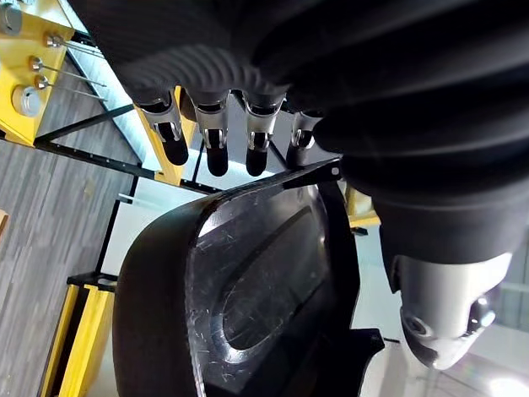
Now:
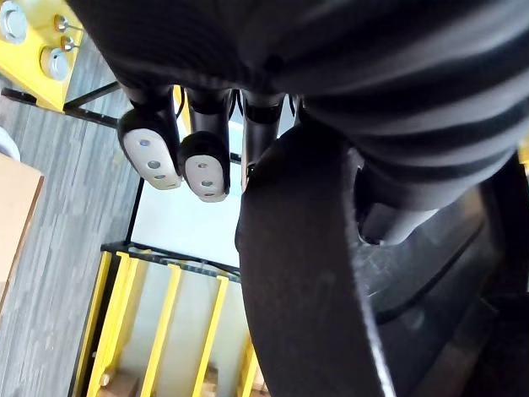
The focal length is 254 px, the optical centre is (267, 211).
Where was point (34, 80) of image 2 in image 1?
[4, 116]
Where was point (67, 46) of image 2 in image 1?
[40, 85]
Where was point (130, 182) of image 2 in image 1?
[102, 211]
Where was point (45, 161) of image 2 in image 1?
[12, 192]
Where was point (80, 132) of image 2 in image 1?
[50, 164]
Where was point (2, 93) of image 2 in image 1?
out of view
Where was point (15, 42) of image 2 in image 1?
out of view
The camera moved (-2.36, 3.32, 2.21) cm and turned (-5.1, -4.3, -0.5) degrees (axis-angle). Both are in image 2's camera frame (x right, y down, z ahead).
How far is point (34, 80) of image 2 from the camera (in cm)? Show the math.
Match in image 1: (4, 116)
Lens distortion: small
Corrected for the turn = (4, 116) rotated by (5.1, 4.3, 0.5) degrees = (33, 95)
Shift in y = 95 - 80 = 15 px
Pixels from centre = 95 - 211 = -116 px
Depth = (focal length * move down - pixels from centre * move ahead) / shift = (254 * 3.32 - (-116) * 2.21) / 15 = (843.28 - (-256.36)) / 15 = 1099.64 / 15 = 73.3 cm
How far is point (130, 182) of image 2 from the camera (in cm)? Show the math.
Match in image 1: (102, 211)
Lens distortion: small
Corrected for the turn = (102, 211) rotated by (5.1, 4.3, 0.5) degrees = (127, 188)
Shift in y = 188 - 182 = 6 px, too small to triangulate
Depth ≈ 196.8 cm
